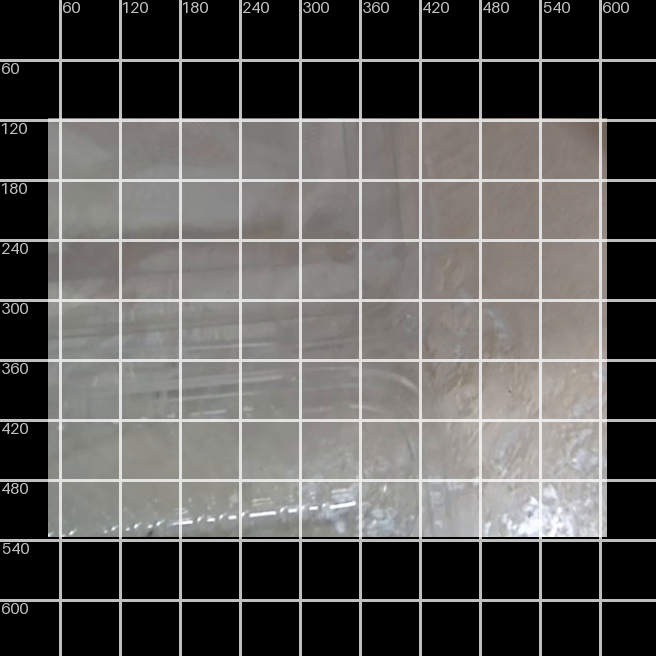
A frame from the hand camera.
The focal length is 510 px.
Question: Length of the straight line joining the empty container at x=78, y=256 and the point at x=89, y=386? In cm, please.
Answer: 3.3cm.

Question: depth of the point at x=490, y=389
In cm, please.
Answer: 14.7cm.

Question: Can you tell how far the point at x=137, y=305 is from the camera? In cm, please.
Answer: 15.5cm.

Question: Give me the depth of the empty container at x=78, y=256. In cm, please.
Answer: 15.5cm.

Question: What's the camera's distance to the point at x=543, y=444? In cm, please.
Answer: 14.7cm.

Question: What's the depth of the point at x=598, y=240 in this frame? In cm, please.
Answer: 14.1cm.

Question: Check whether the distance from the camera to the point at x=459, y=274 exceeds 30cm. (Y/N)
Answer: N.

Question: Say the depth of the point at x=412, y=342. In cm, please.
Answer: 14.8cm.

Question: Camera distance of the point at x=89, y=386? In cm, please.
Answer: 15.8cm.

